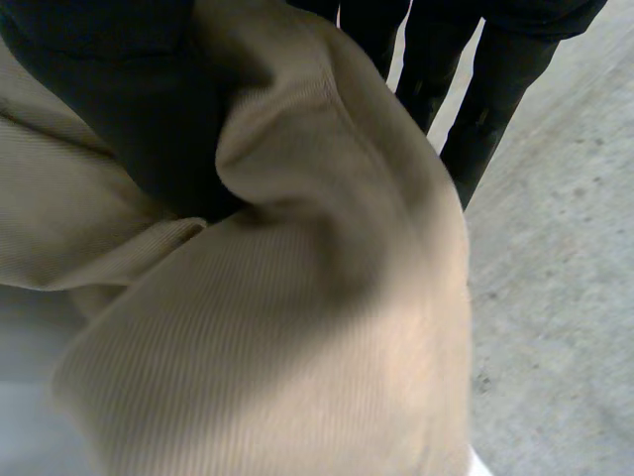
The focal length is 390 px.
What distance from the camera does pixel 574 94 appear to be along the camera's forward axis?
0.576 metres

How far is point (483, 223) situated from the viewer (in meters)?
0.588

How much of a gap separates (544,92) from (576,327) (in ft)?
1.153

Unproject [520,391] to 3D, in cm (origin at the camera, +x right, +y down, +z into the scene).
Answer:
(27.6, 20.9, 51.7)

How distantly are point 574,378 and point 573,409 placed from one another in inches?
1.47

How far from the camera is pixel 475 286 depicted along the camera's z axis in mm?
571

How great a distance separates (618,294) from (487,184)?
8.72 inches

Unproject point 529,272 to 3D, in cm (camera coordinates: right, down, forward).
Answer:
(30.4, 5.2, 54.6)

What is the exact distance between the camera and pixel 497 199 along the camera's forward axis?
0.587 metres

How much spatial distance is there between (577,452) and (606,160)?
387 millimetres

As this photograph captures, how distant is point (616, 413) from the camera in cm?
47.0

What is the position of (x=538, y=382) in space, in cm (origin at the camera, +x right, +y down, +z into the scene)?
(29.7, 19.5, 51.1)

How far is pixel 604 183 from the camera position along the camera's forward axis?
1.747ft

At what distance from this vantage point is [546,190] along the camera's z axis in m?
0.561

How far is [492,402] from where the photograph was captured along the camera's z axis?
0.527 meters

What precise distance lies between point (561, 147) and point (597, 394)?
338mm

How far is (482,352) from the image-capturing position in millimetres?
547

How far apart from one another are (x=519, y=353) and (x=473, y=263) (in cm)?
13.7
